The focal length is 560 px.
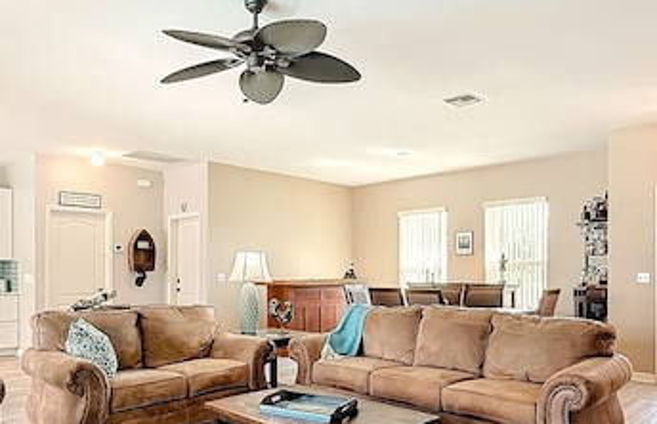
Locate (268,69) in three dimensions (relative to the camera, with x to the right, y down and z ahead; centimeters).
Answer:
(-36, -82, 333)

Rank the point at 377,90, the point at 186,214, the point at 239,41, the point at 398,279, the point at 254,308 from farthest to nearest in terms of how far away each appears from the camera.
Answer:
the point at 398,279
the point at 186,214
the point at 254,308
the point at 377,90
the point at 239,41

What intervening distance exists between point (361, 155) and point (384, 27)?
400 cm

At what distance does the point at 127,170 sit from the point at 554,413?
6891 millimetres

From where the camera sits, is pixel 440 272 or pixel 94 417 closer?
pixel 94 417

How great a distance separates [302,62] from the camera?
10.9ft

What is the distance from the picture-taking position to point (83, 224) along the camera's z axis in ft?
25.5

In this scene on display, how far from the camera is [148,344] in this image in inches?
169

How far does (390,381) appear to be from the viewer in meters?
3.93

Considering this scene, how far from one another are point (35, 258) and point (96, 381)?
463cm

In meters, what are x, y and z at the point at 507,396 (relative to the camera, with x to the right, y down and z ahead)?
(1.06, 1.11, 3.36)

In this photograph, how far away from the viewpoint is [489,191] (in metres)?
8.67

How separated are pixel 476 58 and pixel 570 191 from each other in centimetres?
426

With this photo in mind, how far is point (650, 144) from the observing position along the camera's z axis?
6.25 metres

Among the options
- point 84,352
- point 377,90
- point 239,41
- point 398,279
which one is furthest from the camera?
point 398,279

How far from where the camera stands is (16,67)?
424 cm

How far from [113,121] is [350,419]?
4.28 metres

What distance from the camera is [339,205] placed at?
10.1 metres

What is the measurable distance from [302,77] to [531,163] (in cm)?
565

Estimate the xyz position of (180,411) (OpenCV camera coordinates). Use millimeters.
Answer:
(-1050, 1411, 3786)

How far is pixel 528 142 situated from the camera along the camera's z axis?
707cm

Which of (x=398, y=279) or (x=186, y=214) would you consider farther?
(x=398, y=279)

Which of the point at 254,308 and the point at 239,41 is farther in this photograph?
the point at 254,308
